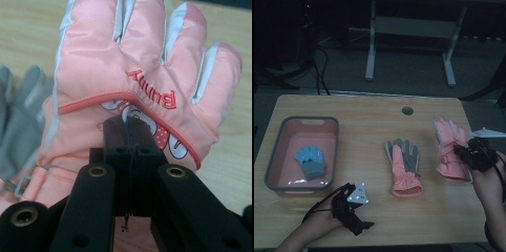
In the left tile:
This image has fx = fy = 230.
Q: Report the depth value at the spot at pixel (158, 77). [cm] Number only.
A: 12.4
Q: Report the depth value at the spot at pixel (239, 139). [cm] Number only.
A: 28.6
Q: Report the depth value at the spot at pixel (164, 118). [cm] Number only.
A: 11.5
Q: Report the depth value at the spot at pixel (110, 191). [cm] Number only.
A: 6.3
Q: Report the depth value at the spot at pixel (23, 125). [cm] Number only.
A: 23.5
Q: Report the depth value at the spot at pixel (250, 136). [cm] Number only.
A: 28.9
